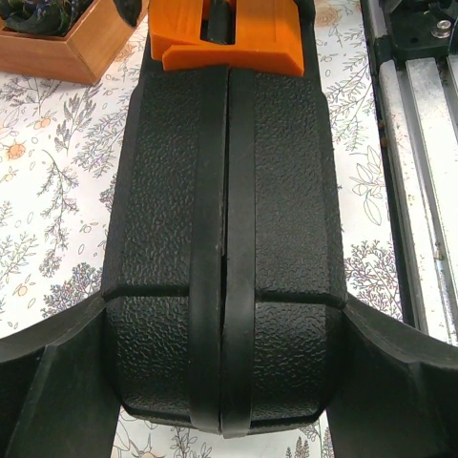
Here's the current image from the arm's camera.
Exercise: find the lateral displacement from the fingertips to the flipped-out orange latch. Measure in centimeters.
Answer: right: 1.5
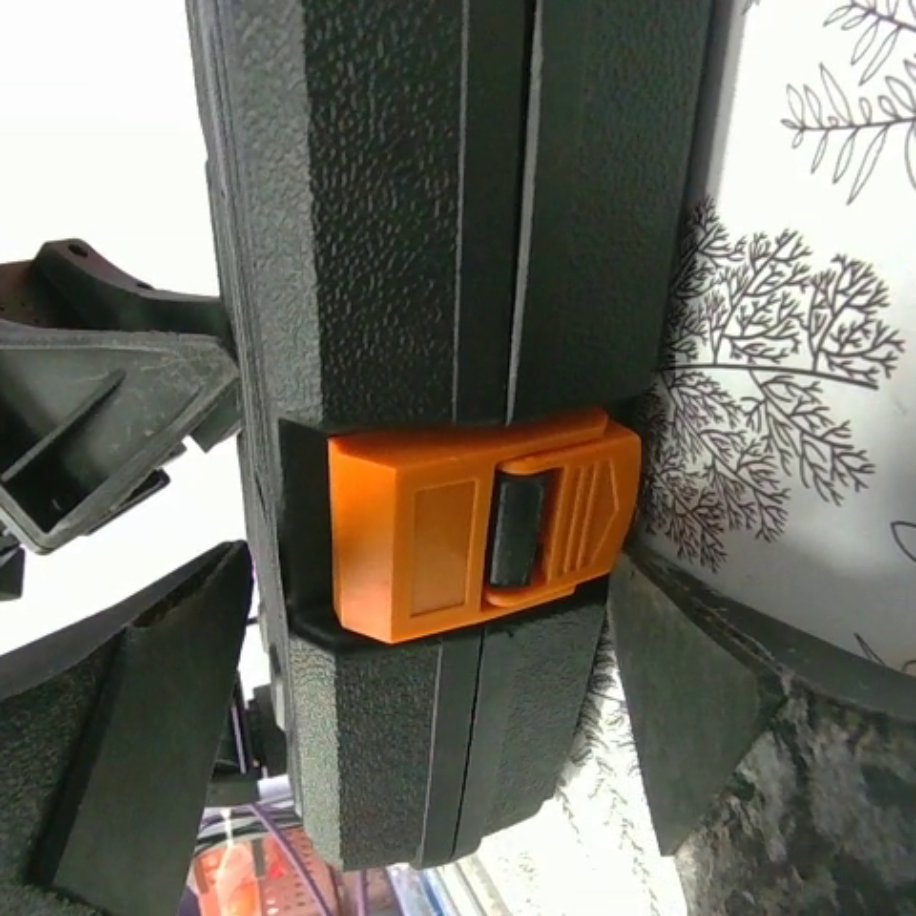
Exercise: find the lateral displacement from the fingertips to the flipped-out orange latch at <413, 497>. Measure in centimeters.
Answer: left: 0.2
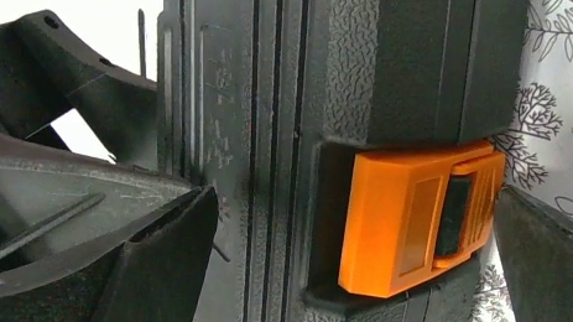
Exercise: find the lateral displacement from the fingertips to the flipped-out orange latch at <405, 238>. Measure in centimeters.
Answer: right: 1.3
